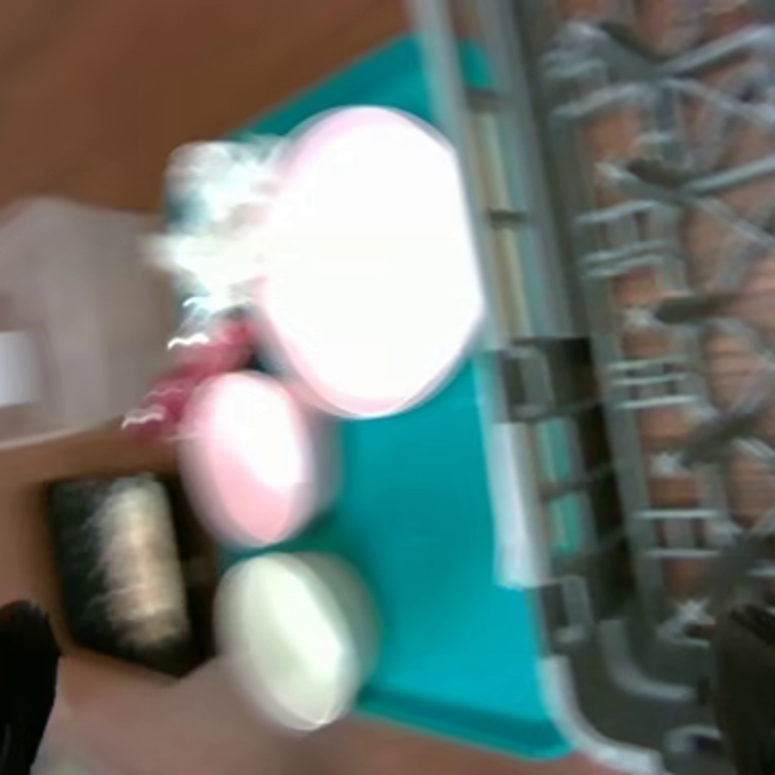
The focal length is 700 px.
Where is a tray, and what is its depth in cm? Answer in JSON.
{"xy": [403, 526], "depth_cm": 44.7}
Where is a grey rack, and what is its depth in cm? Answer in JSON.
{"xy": [590, 203], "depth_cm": 32.0}
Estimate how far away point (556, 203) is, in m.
0.303
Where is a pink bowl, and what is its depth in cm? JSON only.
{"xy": [371, 293], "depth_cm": 43.2}
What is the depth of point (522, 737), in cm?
39.9
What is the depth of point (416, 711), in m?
0.446
